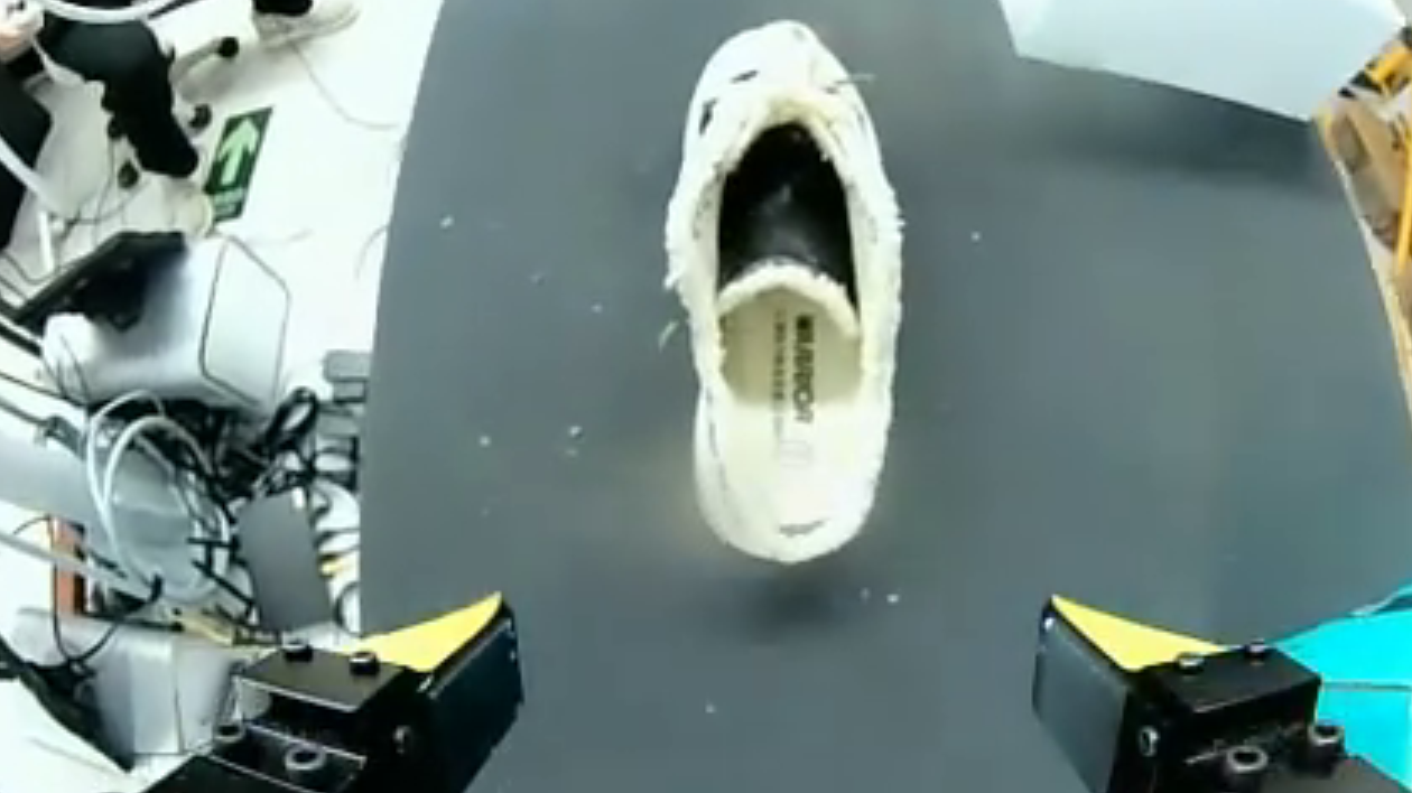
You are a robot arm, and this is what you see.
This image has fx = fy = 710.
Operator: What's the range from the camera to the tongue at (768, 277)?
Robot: About 26.5 cm from the camera.
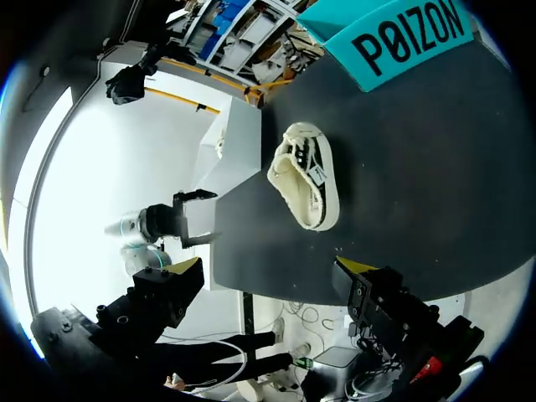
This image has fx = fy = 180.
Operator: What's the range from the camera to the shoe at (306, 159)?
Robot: About 31.6 cm from the camera.
